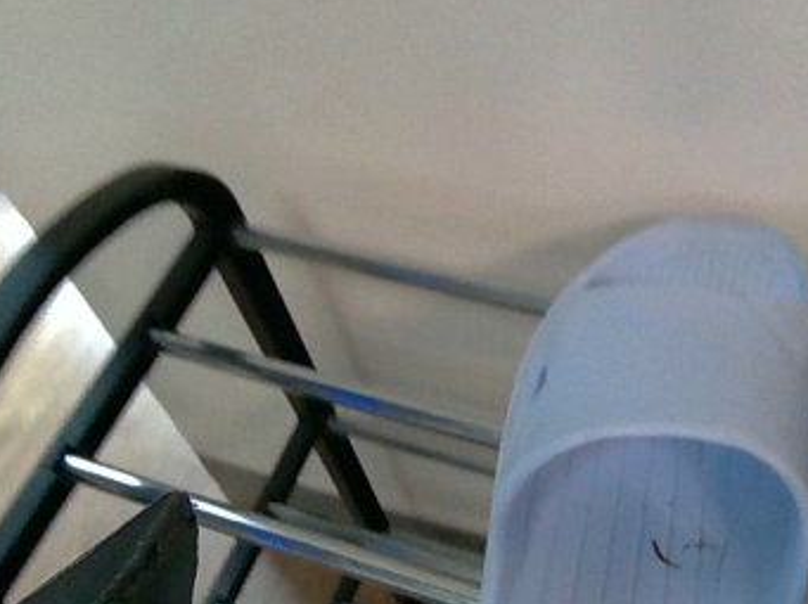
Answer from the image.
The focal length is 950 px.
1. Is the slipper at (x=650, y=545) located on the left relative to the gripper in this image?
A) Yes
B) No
B)
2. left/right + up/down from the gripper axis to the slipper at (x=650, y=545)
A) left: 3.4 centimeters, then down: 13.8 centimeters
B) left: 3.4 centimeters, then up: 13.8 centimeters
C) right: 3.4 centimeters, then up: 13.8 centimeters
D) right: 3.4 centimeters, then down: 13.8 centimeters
D)
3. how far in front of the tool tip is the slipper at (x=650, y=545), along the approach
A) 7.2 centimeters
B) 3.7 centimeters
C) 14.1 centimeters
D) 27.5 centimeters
C)
